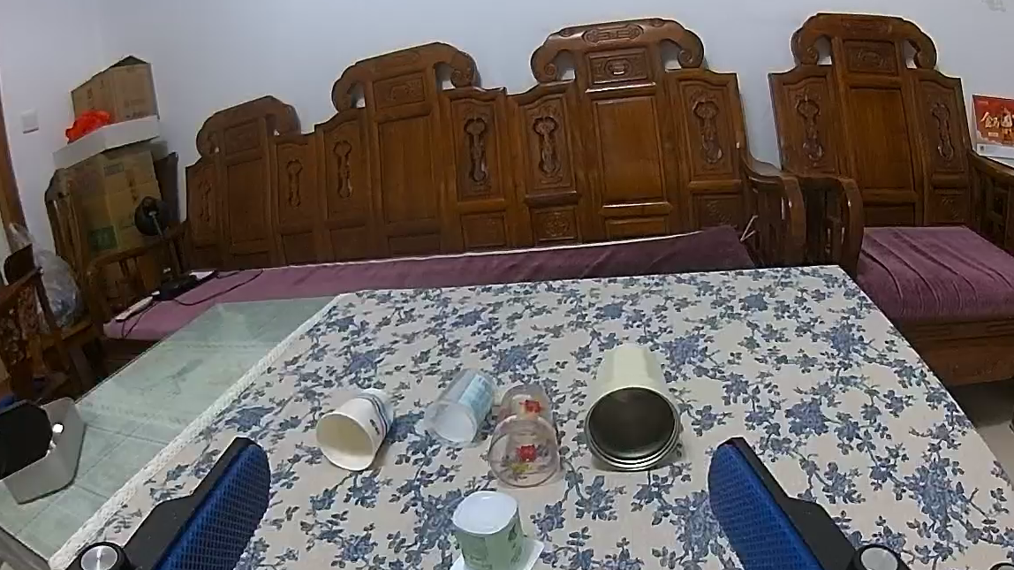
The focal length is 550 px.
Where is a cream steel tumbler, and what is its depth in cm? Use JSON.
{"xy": [634, 410], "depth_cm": 50.8}
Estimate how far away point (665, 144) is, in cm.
149.7
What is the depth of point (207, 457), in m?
0.595
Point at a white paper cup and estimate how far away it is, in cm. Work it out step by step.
Position in the image: (353, 428)
Edges: (340, 404), (374, 460)
Size in the image = √((374 - 340)² + (460 - 404)²) = 66 px
Physical size ≈ 6.9 cm
Distance from the camera = focal length × physical size / size in the image = 550 × 6.9 / 66 = 57.5 cm
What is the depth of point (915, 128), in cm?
121.9
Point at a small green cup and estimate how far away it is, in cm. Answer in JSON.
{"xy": [490, 534], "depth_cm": 37.0}
